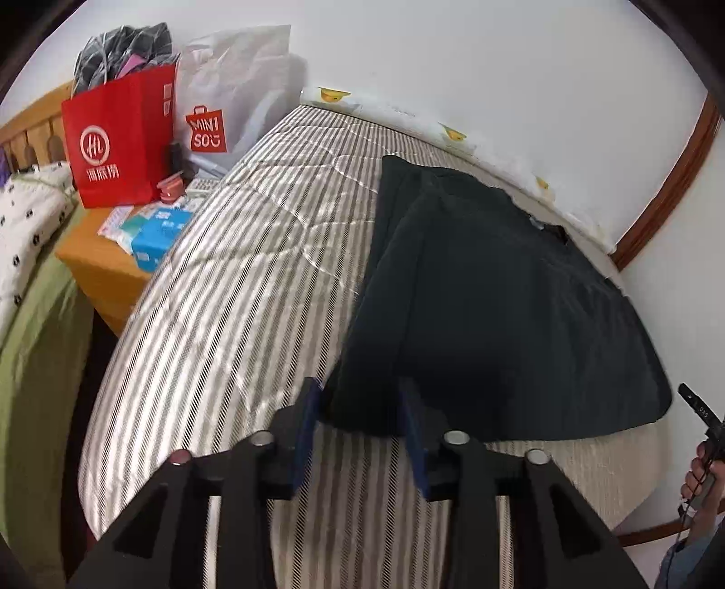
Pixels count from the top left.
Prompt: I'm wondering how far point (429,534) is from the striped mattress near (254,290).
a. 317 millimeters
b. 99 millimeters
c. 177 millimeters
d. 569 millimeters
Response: c

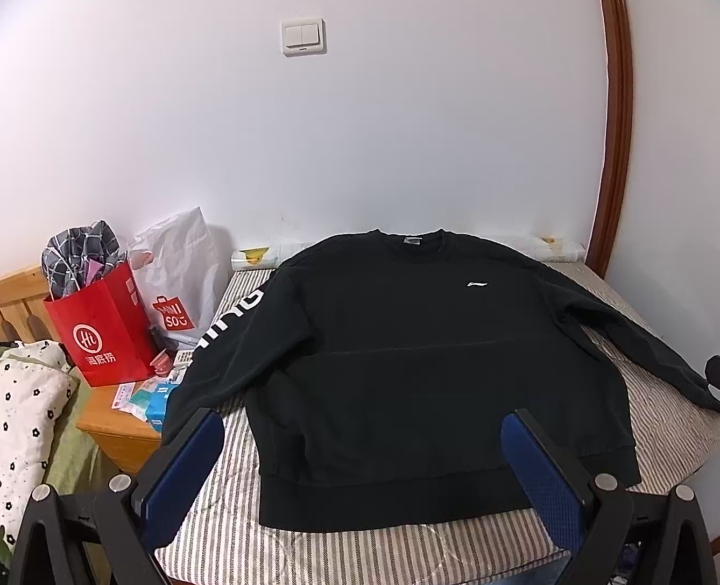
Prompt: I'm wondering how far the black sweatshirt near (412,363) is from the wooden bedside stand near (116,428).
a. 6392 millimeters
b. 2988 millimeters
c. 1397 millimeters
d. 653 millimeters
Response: d

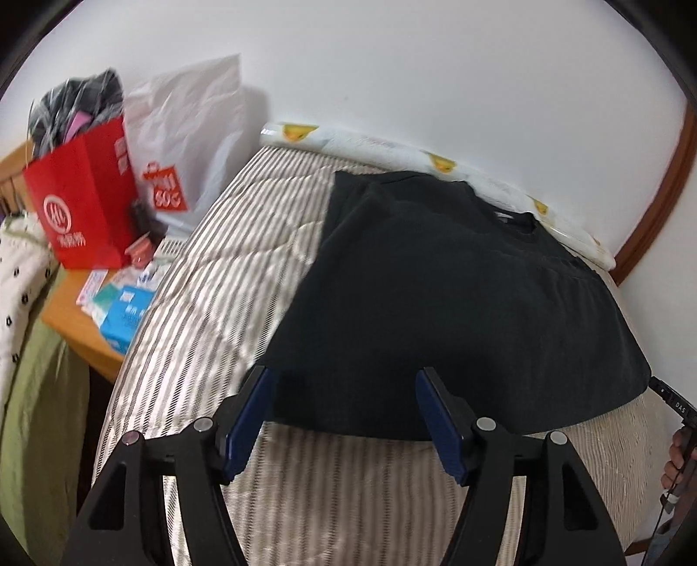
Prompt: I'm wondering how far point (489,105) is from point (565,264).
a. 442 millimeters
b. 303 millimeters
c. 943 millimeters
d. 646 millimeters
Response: b

